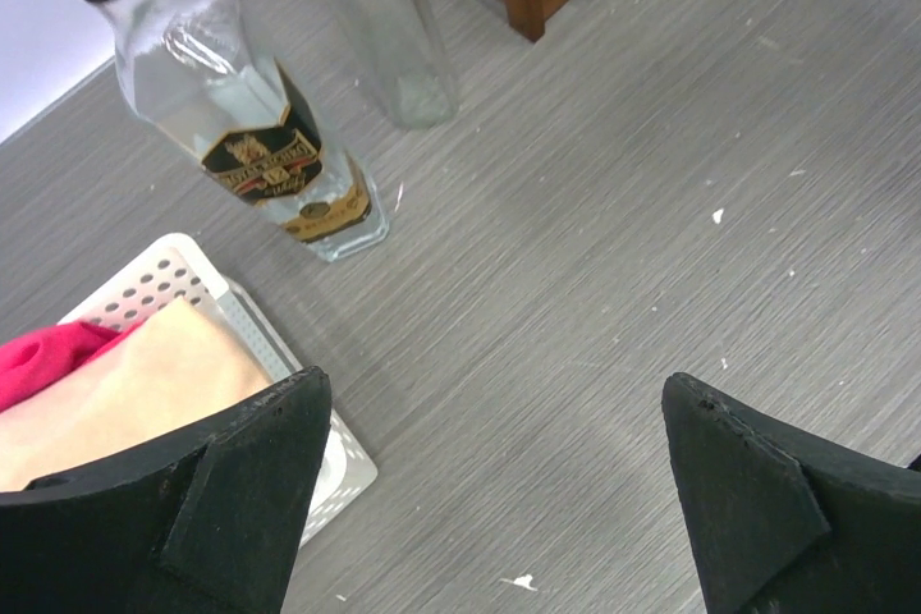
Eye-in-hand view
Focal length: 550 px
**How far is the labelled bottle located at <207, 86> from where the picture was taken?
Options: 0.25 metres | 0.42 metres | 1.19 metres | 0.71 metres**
0.25 metres

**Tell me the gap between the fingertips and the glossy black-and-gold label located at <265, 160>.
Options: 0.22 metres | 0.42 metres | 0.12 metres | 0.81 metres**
0.22 metres

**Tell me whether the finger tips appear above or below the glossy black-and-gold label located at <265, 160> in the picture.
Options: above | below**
below

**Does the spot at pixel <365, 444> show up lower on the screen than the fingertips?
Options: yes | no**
yes

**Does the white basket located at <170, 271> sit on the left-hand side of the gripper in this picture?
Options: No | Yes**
Yes

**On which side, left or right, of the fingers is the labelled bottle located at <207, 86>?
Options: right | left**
left

